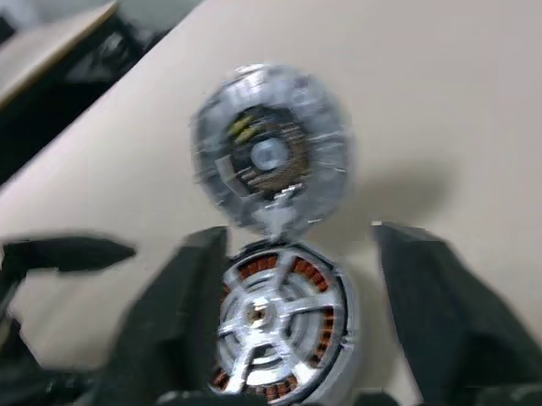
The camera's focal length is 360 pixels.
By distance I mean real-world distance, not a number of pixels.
Kindly provide the distance between pixel <255, 169> and pixel <357, 326>.
Answer: About 9.1cm.
Are the camera and pixel <298, 134> less than 10cm apart?
Answer: No.
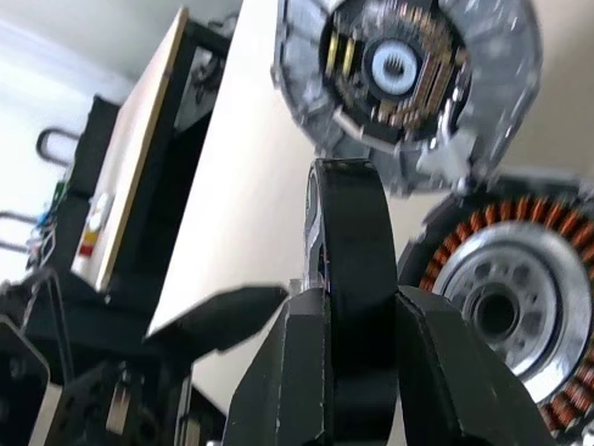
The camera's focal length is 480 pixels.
Kindly provide the distance between pixel <450, 129> and pixel <459, 135>.
Answer: About 0.4cm.
Are the camera and pixel <51, 258> less than 60cm apart?
Answer: No.
